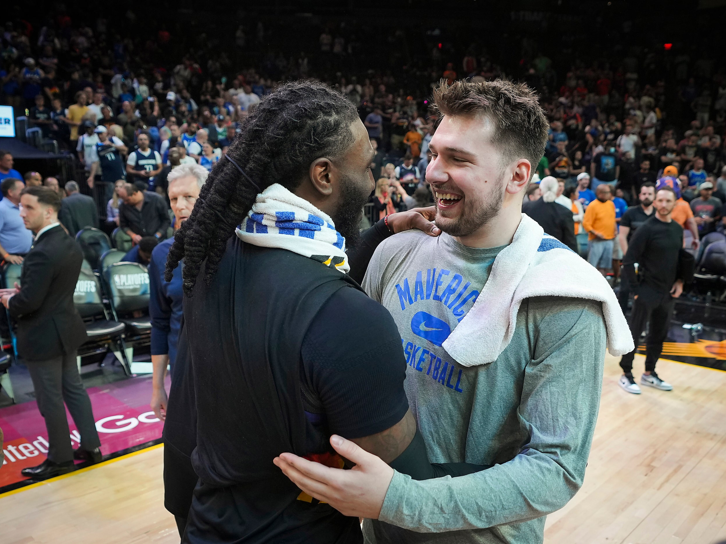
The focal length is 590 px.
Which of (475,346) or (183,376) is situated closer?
(475,346)

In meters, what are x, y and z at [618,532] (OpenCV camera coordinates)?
(1.37, 1.40, 3.12)

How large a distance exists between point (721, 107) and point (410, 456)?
17860mm

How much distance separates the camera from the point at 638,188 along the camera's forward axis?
11825 mm

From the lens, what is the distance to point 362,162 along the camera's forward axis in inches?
48.2

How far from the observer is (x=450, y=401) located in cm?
138

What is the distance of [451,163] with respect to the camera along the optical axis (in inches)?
54.7

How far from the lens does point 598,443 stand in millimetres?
4215

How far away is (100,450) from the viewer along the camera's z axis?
13.2ft

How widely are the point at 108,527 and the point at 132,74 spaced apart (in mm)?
13145

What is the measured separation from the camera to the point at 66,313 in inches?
147

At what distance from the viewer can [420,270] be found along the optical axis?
5.03 feet

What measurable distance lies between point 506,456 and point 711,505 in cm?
288

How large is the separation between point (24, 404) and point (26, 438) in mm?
746

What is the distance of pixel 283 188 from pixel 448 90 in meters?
0.51

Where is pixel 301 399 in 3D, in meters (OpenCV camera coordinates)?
(-0.11, 0.23, 1.06)

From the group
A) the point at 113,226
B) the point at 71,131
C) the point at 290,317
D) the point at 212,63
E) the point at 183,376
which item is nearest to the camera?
the point at 290,317

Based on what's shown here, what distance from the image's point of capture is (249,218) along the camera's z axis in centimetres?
115

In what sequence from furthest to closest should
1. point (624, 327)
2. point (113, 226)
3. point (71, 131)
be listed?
point (71, 131), point (113, 226), point (624, 327)

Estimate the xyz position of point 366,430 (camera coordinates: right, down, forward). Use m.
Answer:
(0.01, 0.28, 1.05)

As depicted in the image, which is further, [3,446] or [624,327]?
[3,446]

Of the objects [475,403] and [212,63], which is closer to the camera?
[475,403]

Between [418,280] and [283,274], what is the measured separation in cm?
53
